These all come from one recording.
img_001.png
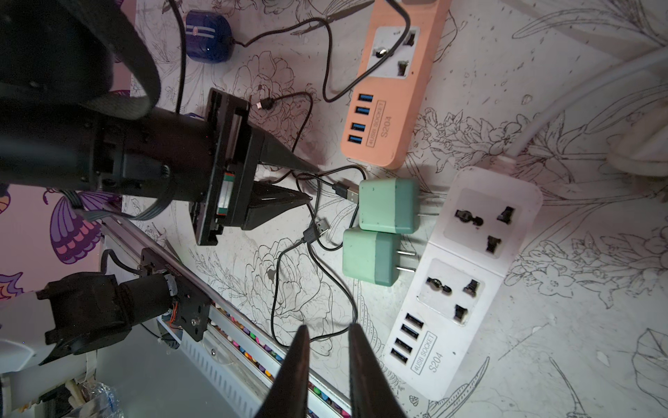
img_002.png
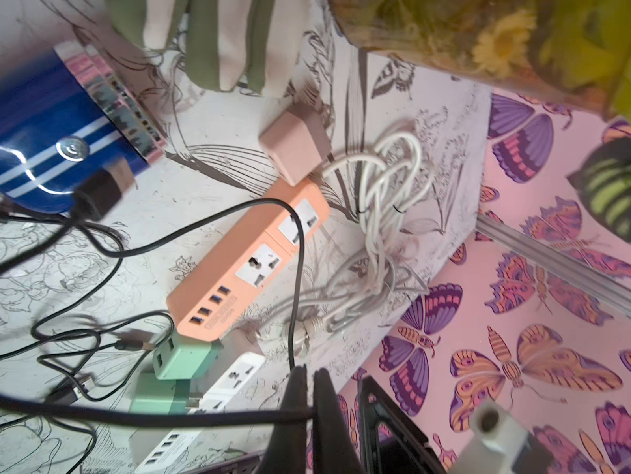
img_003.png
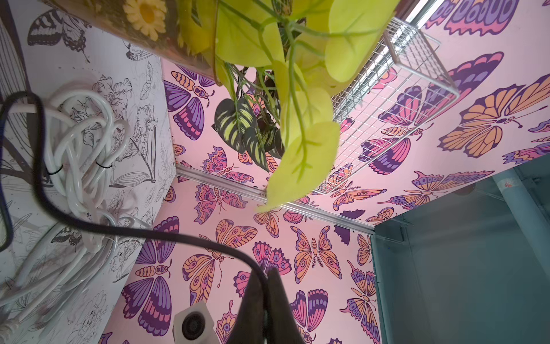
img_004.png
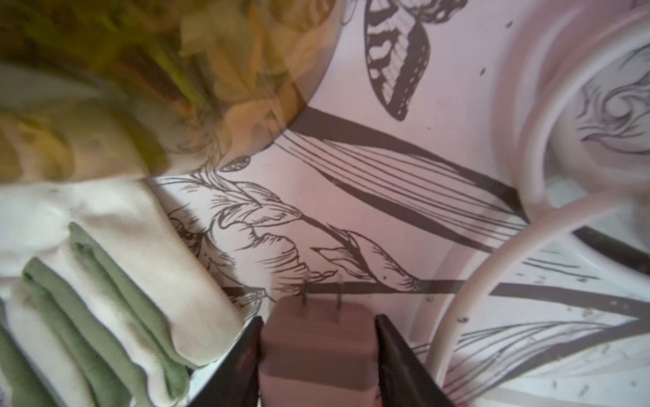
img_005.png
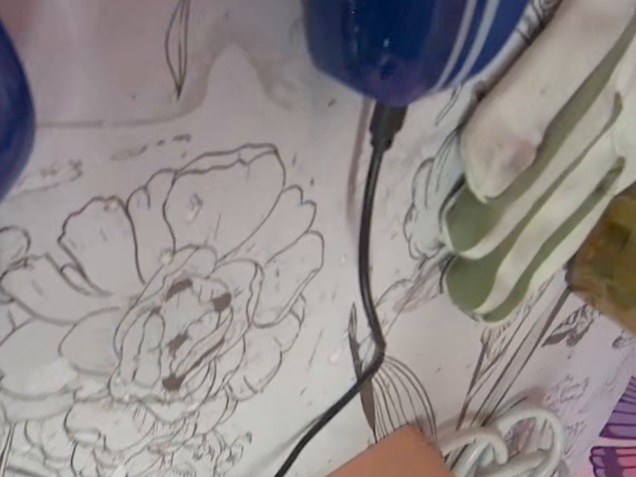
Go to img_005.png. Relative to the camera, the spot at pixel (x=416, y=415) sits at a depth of 32.4 cm.
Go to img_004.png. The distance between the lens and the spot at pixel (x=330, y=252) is 9.9 cm.
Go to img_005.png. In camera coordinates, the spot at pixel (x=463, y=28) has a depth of 12.7 cm.
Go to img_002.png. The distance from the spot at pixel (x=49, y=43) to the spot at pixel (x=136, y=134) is 4.8 cm.
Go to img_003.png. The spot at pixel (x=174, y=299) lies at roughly 59.6 cm from the camera.
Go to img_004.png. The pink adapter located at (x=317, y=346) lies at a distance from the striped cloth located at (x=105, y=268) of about 9.7 cm.
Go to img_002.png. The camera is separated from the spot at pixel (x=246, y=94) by 17.8 cm.
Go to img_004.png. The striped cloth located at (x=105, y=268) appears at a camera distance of 9.9 cm.
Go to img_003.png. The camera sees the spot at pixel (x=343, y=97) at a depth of 40.2 cm.
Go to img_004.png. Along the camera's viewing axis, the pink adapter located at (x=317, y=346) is 7.7 cm out.
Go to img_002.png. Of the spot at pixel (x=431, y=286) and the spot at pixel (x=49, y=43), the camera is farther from the spot at pixel (x=431, y=286).
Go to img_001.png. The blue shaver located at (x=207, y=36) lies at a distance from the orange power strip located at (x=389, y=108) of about 25.6 cm.
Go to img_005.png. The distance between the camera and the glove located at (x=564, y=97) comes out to 21.5 cm.
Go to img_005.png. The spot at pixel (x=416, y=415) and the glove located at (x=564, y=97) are 17.1 cm apart.
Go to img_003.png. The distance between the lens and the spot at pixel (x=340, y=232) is 89.0 cm.
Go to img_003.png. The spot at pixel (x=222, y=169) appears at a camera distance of 74.9 cm.
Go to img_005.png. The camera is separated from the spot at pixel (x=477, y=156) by 20.5 cm.
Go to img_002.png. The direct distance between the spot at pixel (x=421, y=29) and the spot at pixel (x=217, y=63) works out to 11.5 cm.
